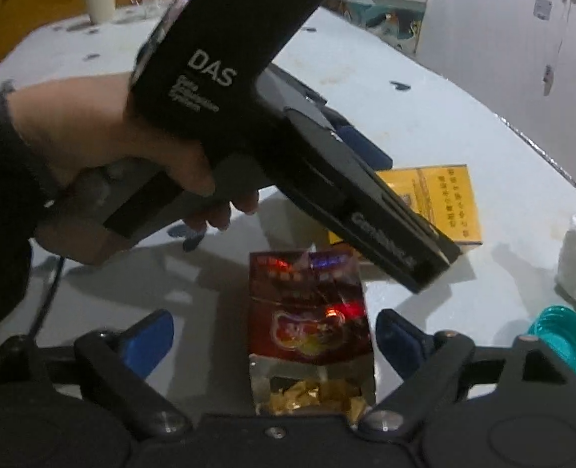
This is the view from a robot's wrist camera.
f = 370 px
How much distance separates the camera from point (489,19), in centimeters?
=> 83 cm
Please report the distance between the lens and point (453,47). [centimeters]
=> 101 cm
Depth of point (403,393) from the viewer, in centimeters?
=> 7 cm
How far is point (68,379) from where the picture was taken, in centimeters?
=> 8 cm
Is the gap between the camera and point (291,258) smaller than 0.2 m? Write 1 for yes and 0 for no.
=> 1
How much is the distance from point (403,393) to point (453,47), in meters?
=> 1.25 m
